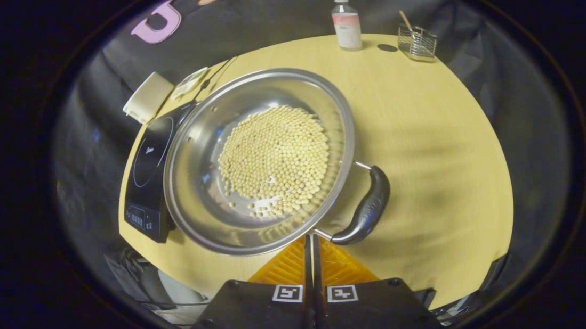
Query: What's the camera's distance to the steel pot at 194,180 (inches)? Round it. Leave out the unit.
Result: 10
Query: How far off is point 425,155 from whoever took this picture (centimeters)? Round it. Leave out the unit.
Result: 19
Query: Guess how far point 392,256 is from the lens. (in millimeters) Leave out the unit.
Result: 156
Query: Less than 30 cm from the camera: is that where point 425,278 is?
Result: Yes.
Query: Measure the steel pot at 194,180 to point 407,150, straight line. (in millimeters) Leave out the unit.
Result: 342
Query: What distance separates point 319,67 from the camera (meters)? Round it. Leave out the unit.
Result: 0.34
